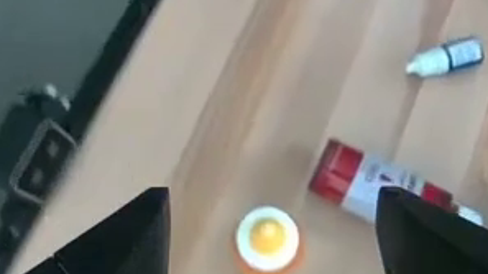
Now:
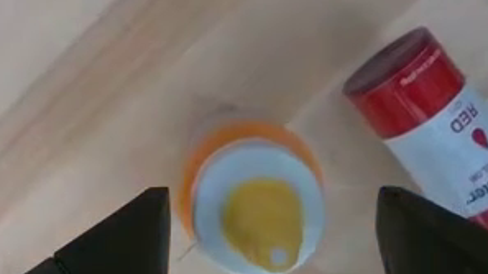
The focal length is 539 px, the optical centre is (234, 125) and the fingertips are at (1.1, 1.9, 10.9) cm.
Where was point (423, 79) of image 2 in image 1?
[339, 163]
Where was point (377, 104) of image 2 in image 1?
[324, 186]
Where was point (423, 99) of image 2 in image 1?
[344, 173]
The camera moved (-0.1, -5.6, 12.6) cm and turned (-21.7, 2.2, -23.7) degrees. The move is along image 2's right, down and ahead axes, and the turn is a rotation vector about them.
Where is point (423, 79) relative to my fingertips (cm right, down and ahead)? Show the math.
Match in image 1: (339, 163)
Lens distortion: small
Without the rotation = (339, 163) rotated by (21.7, -2.2, 23.7) degrees = (339, -3)
Disparity in x = 339 - 423 = -84 px
Pixels from centre = 339 - 234 = 105 px
Depth = (focal length × move right - pixels from centre × move ahead) / disparity = (539 × (-0.1) - 105 × 12.6) / (-84) = (-53.9 - 1323) / (-84) = -1376.9 / (-84) = 16.4 cm
Right of the camera = (x - centre x) × depth / focal length = (423 - 234) × 16.4 / 539 = 5.8 cm
Down from the camera = (y - centre y) × depth / focal length = (79 - 125) × 16.4 / 539 = -1.4 cm
From the fingertips = (right, down, depth) - fingertips = (5.8, -1.4, 16.4) - (1.1, 1.9, 10.9) = (4.7, -3.3, 5.5) cm
Between the fingers? no
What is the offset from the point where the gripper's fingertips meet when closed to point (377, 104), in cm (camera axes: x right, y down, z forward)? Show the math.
Match in image 1: (324, 186)
Lens distortion: small
Without the rotation = (324, 186) rotated by (21.7, -2.2, 23.7) degrees = (315, 12)
Disparity in y = 12 - 104 = -92 px
Pixels from centre = 12 - 125 = -113 px
Depth = (focal length × move down - pixels from centre × move ahead) / disparity = (539 × (-5.6) - (-113) × 12.6) / (-92) = (-3018.4 - (-1423.8)) / (-92) = -1594.6 / (-92) = 17.3 cm
Right of the camera = (x - centre x) × depth / focal length = (377 - 234) × 17.3 / 539 = 4.6 cm
Down from the camera = (y - centre y) × depth / focal length = (104 - 125) × 17.3 / 539 = -0.7 cm
From the fingertips = (right, down, depth) - fingertips = (4.6, -0.7, 17.3) - (1.1, 1.9, 10.9) = (3.5, -2.6, 6.4) cm
Between the fingers? no
